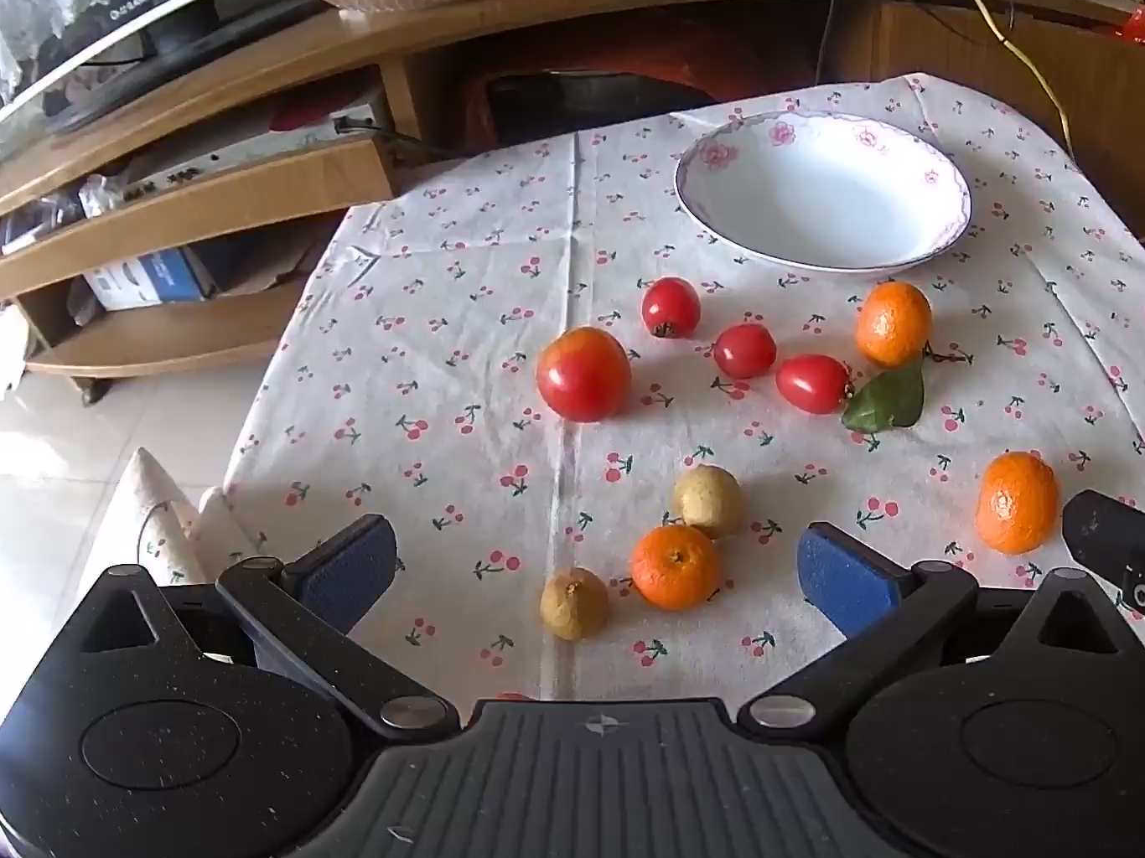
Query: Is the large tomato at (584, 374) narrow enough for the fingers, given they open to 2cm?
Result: no
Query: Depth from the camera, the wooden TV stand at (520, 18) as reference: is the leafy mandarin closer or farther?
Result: closer
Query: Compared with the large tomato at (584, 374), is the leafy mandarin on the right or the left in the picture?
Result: right
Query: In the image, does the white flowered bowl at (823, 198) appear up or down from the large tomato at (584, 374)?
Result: up
